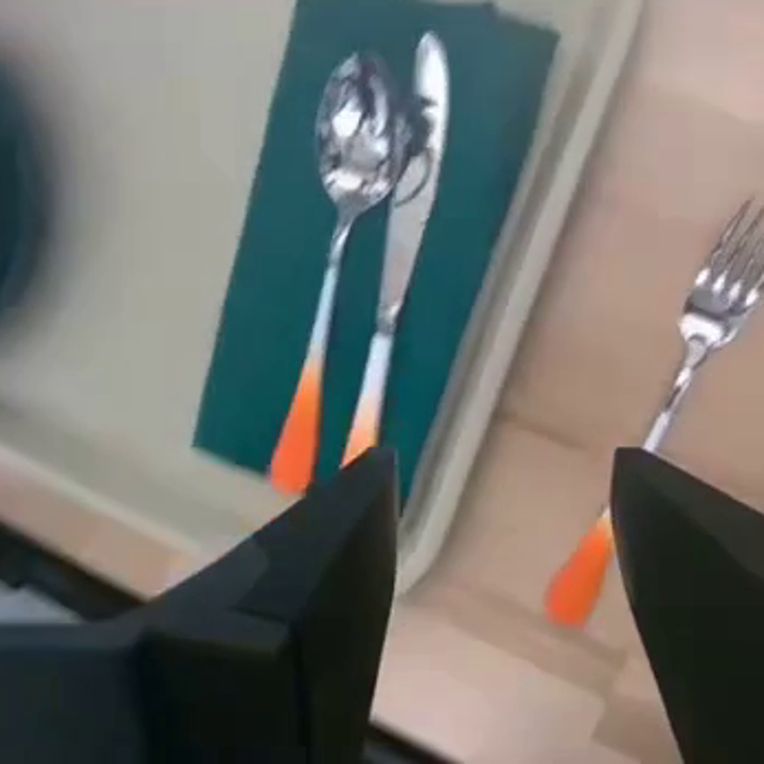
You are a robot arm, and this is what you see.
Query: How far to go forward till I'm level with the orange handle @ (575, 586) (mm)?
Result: Still 173 mm.
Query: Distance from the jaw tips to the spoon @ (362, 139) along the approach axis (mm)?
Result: Still 235 mm.
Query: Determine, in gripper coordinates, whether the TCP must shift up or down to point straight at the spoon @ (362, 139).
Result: For pointing at the spoon @ (362, 139), the required vertical shift in the gripper's frame is up.
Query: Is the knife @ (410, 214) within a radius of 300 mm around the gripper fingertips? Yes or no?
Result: yes
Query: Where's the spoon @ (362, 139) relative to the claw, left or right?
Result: Easy: left.
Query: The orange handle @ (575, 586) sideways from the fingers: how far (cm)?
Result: Roughly 5.0 cm to the right for the orange handle @ (575, 586).
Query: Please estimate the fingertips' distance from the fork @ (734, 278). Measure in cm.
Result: Close to 22.0 cm.
